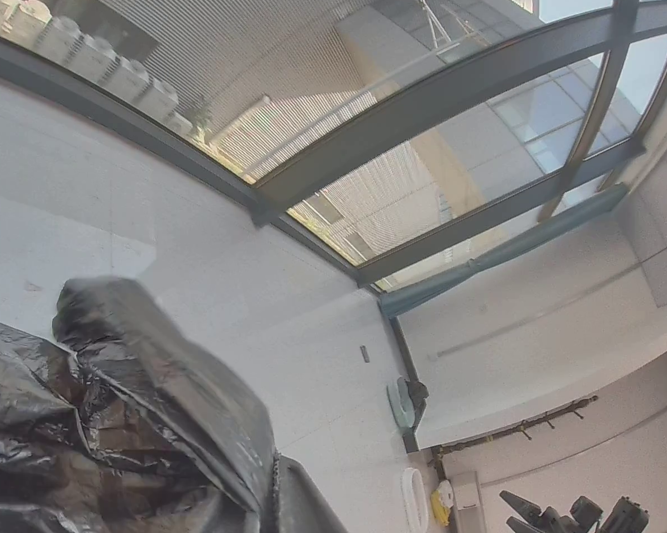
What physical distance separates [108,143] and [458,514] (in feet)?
13.668

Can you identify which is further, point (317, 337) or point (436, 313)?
point (436, 313)

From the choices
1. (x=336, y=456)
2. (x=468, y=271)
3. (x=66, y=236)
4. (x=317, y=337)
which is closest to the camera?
(x=66, y=236)

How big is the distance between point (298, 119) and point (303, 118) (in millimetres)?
22

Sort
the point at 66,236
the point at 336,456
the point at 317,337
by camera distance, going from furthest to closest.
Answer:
the point at 317,337, the point at 336,456, the point at 66,236

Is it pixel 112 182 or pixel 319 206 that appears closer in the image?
pixel 112 182

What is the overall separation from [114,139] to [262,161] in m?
0.592

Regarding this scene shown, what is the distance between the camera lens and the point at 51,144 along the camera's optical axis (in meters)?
0.432

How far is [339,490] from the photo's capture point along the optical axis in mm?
866

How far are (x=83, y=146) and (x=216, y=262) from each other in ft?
1.601

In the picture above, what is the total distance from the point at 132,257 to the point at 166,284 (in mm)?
104

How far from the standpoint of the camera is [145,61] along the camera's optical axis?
0.602 metres

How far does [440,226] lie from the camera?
7.442ft

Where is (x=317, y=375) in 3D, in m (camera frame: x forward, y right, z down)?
(1.105, -0.052, 0.430)

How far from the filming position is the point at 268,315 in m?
0.960

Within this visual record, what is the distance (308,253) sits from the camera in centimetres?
165.6

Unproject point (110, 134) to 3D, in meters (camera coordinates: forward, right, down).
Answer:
(0.617, -0.577, -0.389)

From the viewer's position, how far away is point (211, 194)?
98.4 cm

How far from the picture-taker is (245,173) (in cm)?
114.2

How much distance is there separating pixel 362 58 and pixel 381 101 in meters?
0.224

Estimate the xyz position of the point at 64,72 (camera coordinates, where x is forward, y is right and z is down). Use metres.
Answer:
(0.466, -0.626, -0.536)

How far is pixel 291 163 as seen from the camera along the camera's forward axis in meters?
1.180

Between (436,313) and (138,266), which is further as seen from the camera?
(436,313)
